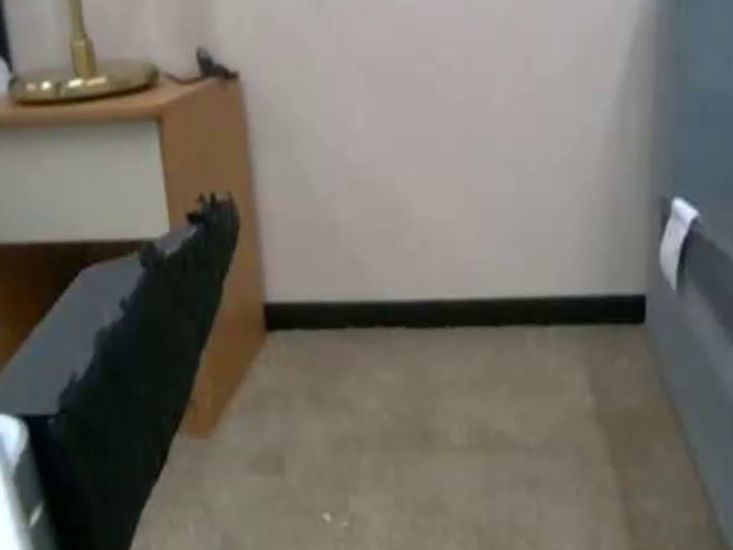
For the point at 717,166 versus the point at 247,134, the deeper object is the point at 247,134.
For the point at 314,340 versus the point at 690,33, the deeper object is the point at 314,340.
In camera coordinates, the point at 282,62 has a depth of 1.22 m.
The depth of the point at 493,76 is 1.15 m.
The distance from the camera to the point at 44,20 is 1.29 m.
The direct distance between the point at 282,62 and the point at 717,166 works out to 0.84 m.
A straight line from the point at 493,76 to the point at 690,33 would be 0.36 m long.
